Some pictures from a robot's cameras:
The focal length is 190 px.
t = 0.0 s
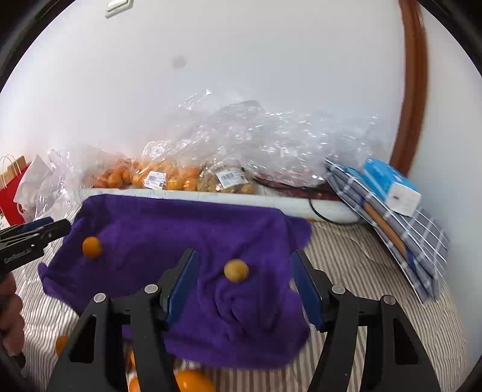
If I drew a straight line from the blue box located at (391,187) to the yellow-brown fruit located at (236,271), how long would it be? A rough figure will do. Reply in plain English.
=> The distance from the blue box located at (391,187) to the yellow-brown fruit located at (236,271) is 301 mm.
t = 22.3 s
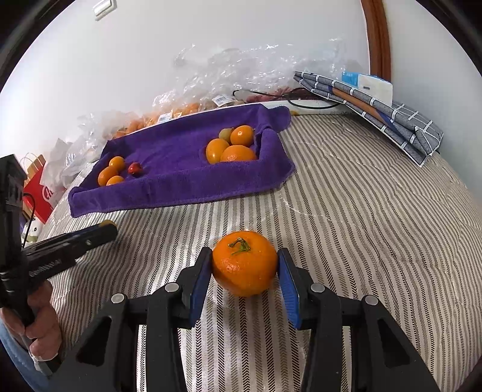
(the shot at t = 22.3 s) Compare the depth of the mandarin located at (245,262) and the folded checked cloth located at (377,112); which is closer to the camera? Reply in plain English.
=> Of the mandarin located at (245,262) and the folded checked cloth located at (377,112), the camera is closer to the mandarin.
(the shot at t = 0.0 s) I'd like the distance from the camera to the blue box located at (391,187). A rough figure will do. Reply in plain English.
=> From the lens, the blue box located at (391,187) is about 257 mm away.
